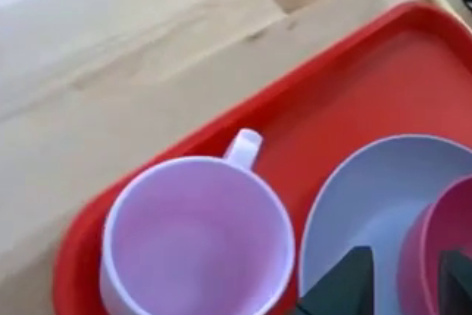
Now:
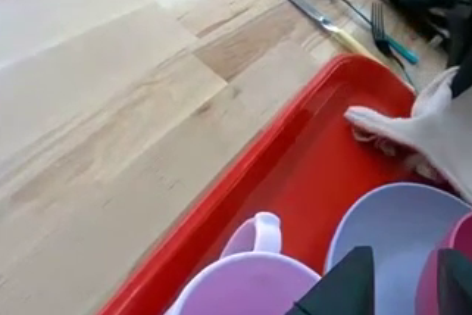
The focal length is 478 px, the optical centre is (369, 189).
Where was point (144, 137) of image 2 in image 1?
[193, 53]
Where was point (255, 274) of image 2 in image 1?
[218, 179]
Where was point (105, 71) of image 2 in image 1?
out of view
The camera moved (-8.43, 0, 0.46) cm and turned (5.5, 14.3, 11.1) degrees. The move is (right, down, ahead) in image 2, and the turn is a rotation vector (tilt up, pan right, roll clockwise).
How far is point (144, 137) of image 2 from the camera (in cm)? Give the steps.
Match in image 1: (193, 53)
Lens distortion: small
Without the rotation = (193, 53) rotated by (-5.5, -14.3, -11.1) degrees = (24, 139)
Disparity in x = 24 - 144 = -120 px
Pixels from centre = 24 - 369 = -345 px
Depth = (focal length * move right - pixels from centre * move ahead) / disparity = (478 * (-8.43) - (-345) * 0.46) / (-120) = (-4029.54 - (-158.7)) / (-120) = -3870.84 / (-120) = 32.3 cm
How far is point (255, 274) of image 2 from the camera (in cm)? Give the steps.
Match in image 1: (218, 179)
Lens distortion: small
Without the rotation = (218, 179) rotated by (-5.5, -14.3, -11.1) degrees = (77, 272)
Disparity in x = 77 - 255 = -178 px
Pixels from centre = 77 - 369 = -292 px
Depth = (focal length * move right - pixels from centre * move ahead) / disparity = (478 * (-8.43) - (-292) * 0.46) / (-178) = (-4029.54 - (-134.32)) / (-178) = -3895.22 / (-178) = 21.9 cm
